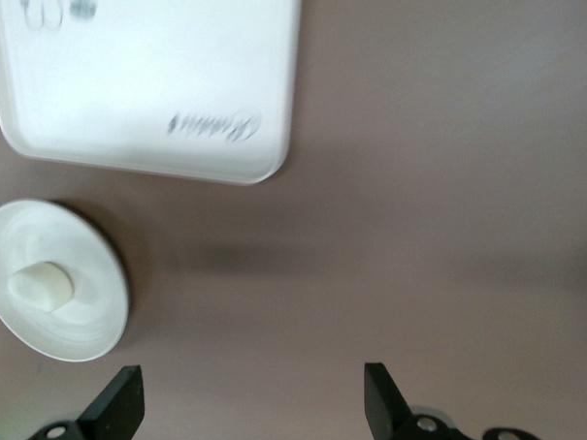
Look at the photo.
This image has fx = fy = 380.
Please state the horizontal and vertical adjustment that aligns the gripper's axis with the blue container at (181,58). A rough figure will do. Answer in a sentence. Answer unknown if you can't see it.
unknown
The tray at (150,78): lateral and vertical shift needed to align the TCP? A rough figure will do. Tell me briefly. Answer unknown if you can't see it.
10 cm left and 18 cm up.
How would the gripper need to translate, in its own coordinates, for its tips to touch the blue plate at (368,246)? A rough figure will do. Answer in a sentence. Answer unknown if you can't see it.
unknown
